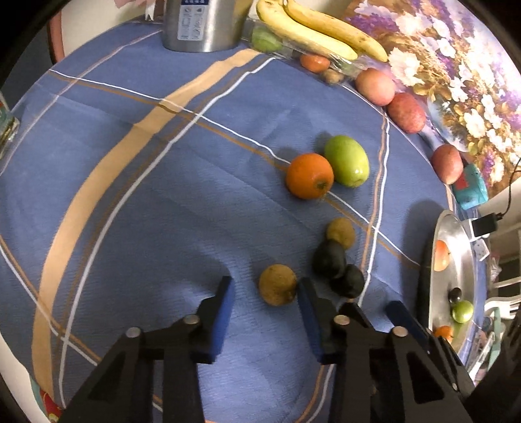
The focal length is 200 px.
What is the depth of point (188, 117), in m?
0.147
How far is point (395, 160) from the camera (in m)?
0.218
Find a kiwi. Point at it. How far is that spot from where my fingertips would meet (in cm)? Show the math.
Where the fingertips would meet: at (263, 280), depth ≈ 13.1 cm
Kiwi: at (278, 285), depth ≈ 11.4 cm
Ahead = object depth − fingertip depth = 11.4 − 13.1 = -1.7 cm
Right of the fingertips ≈ 0.9 cm
Down from the fingertips ≈ -0.2 cm
Total distance = √(ahead² + right² + down²) = √((-1.7)² + 0.9² + (-0.2)²) = 1.9 cm
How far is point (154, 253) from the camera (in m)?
0.115
